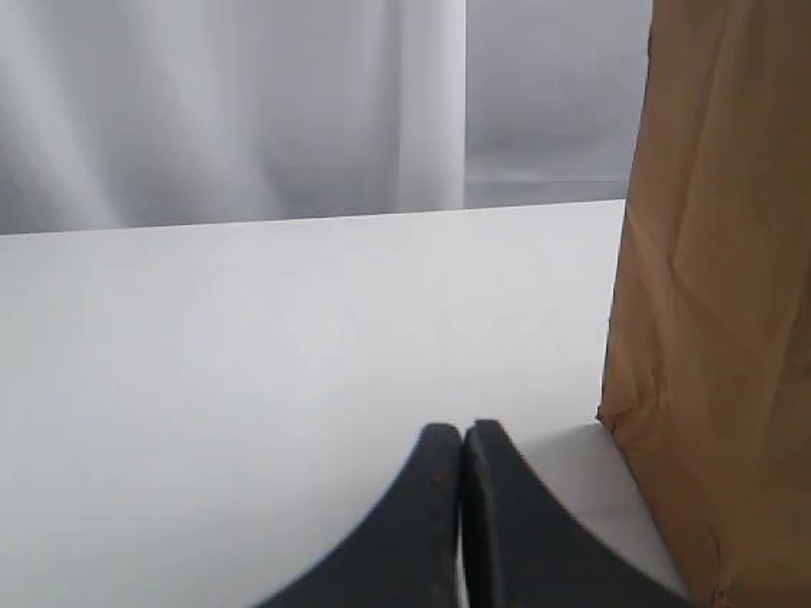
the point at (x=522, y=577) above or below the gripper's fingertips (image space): below
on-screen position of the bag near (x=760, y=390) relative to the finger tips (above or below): above
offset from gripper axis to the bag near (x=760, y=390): 10.1cm right / 3.7cm down
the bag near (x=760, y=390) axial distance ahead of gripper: 11.5cm
